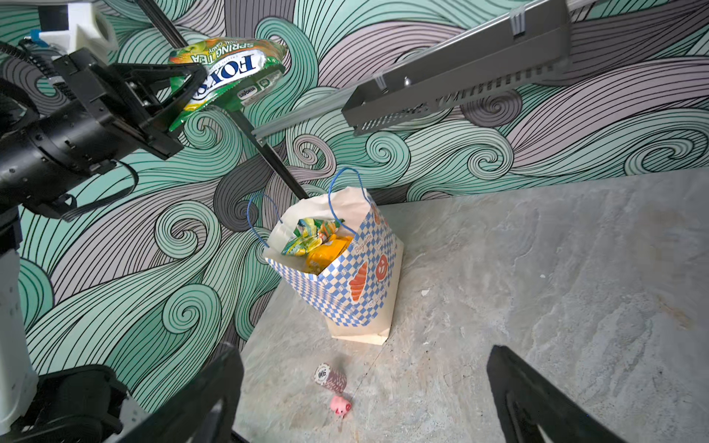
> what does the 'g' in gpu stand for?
graphics
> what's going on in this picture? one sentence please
a robot arm holds a green and yellow packet above a grey stone-look surface with a checkered paper bag holding more packets, a small pink pig and a patterned die-like cube, in front of a swirly wave-patterned wall.
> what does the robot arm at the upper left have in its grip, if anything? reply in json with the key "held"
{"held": "shiny green and yellow packet"}
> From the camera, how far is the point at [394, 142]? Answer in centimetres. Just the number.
74.6
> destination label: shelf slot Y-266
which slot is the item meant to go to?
slot Y-266
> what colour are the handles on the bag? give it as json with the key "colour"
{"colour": "blue"}
